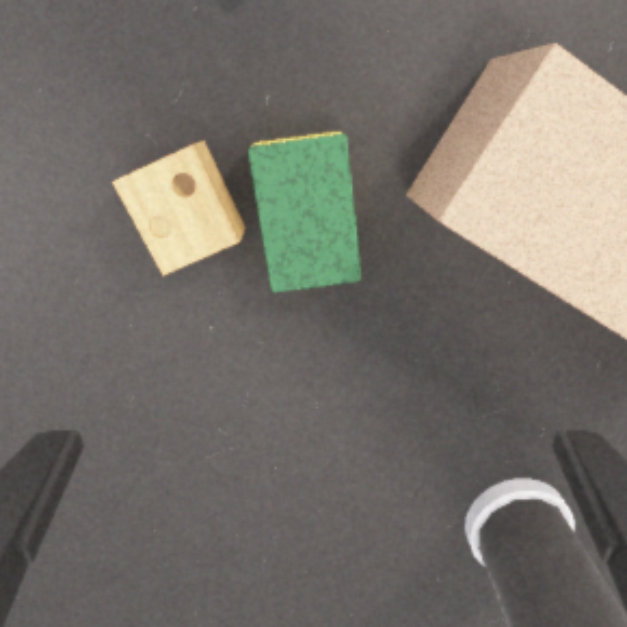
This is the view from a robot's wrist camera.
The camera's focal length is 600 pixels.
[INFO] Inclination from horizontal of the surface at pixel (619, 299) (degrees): 0°
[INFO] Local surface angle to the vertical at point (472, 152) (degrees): 1°
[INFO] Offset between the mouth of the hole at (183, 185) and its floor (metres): 0.012 m
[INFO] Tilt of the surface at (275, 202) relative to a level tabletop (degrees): 0°
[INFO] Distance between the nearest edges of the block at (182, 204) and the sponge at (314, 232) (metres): 0.014 m
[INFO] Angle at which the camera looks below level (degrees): 72°
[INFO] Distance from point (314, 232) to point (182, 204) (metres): 0.084 m
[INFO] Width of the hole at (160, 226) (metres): 0.014 m
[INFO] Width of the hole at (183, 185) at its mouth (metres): 0.015 m
